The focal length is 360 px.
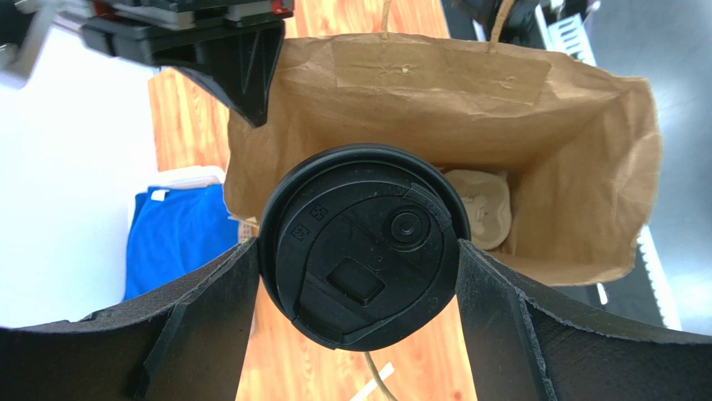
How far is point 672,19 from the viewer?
1.422 feet

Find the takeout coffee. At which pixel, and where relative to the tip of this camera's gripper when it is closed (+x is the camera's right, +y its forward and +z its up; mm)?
(361, 271), offset (1, -8, -7)

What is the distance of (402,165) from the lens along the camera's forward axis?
0.142 meters

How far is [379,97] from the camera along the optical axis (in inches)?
11.68

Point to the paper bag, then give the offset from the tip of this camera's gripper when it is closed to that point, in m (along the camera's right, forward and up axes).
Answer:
(577, 167), offset (0.189, 0.163, 0.050)

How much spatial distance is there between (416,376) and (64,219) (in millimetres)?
677

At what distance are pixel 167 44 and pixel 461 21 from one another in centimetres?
50.3

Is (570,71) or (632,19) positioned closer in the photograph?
(570,71)

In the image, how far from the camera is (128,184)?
775 mm

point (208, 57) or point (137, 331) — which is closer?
point (137, 331)

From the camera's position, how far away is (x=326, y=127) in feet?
1.176

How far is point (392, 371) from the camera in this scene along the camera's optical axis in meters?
0.577

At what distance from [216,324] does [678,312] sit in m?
0.532

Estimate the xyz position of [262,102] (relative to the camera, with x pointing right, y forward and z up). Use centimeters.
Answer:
(-7.1, 26.0, 7.3)

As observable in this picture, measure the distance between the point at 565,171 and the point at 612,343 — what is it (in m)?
0.321

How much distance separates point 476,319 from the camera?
120 millimetres

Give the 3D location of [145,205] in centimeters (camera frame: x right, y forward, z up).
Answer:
(-42.1, 70.0, -0.4)

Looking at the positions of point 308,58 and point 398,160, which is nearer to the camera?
point 398,160

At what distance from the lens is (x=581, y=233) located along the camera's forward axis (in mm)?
297
